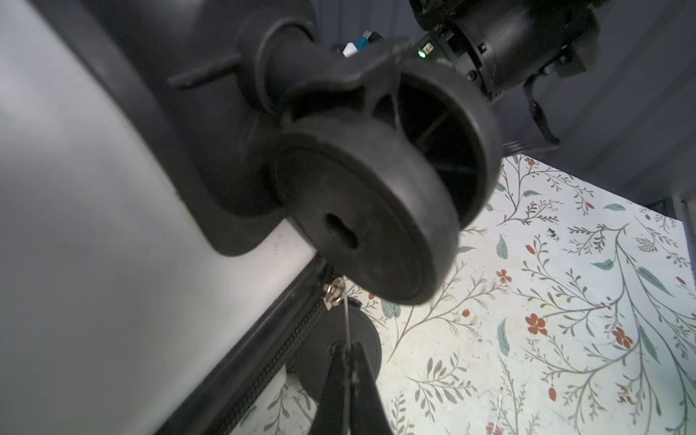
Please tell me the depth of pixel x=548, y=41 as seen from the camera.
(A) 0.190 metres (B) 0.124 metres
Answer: B
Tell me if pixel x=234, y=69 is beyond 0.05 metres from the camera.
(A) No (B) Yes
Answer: B
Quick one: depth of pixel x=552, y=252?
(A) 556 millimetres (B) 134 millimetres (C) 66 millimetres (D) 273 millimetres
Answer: D
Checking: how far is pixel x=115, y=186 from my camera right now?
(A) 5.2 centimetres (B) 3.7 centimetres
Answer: A
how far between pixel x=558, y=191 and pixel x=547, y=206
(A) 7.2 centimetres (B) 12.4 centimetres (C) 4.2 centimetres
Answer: C
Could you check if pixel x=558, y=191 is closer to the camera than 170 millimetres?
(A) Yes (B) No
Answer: B
